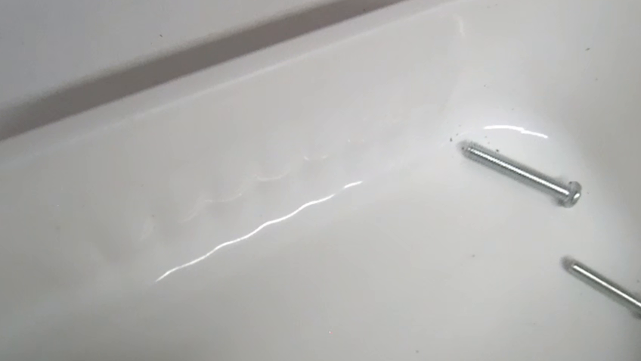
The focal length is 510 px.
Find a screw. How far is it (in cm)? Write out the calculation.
Position in the image: (562, 190)
Edges: (463, 153), (578, 197)
Size in pixels = √((578 - 463)² + (197 - 153)²) = 123 px
Real size ≈ 4.5 cm
Distance from the camera = focal length × real size / size in pixels = 510 × 4.5 / 123 = 18.7 cm
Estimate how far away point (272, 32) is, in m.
0.197
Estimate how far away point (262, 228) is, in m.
0.165
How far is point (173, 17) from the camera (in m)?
0.192
